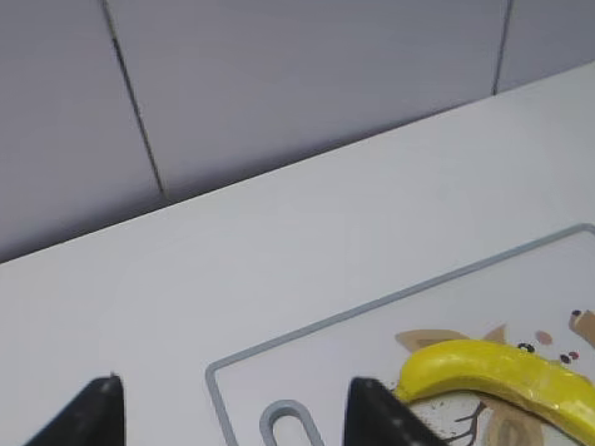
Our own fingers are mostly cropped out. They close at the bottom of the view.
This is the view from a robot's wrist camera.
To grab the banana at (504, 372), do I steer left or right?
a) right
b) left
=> a)
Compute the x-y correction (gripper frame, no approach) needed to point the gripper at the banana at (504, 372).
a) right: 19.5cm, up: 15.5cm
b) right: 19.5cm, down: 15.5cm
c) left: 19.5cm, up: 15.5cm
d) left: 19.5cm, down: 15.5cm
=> b)
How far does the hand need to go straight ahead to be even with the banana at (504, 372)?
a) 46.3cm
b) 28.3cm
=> b)
